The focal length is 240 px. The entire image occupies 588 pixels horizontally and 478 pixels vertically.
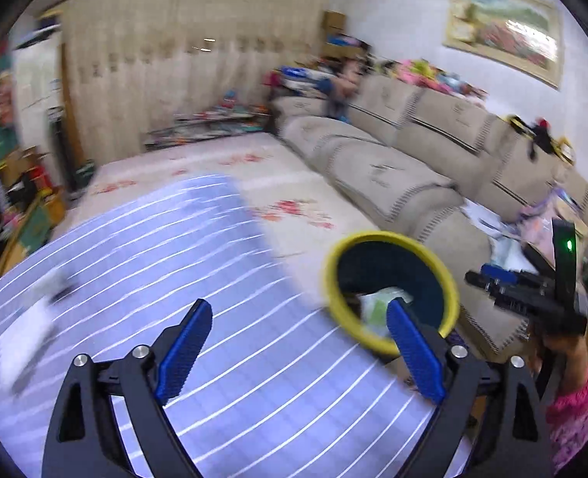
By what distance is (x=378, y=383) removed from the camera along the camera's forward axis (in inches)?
7.16

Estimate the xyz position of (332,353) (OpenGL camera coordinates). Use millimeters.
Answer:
(36, -108, -204)

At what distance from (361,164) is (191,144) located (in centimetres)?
161.9

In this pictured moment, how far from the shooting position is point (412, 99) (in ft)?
4.506

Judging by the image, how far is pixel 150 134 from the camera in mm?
1943

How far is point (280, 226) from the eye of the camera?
1.151 metres

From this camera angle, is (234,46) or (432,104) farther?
(234,46)

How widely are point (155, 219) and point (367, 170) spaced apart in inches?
43.35

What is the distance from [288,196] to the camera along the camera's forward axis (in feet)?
4.456

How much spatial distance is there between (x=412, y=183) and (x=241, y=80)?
2.227 m

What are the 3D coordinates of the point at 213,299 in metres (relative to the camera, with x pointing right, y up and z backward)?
(-0.084, -0.063, -0.233)

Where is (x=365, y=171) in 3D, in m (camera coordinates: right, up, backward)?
(0.375, 0.357, -1.178)

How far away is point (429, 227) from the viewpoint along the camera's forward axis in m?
0.875

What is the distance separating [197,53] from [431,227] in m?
2.605

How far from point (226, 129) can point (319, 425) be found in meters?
2.461

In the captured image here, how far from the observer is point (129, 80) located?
5.113 feet

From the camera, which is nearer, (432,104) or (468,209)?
(468,209)

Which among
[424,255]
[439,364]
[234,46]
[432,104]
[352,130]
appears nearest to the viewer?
[439,364]

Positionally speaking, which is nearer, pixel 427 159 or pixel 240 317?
pixel 240 317

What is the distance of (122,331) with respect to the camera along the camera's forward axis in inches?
7.29

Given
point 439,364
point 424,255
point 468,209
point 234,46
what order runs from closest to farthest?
point 439,364, point 424,255, point 468,209, point 234,46

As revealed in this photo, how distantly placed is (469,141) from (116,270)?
64.26 inches

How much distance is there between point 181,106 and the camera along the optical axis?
2.087m
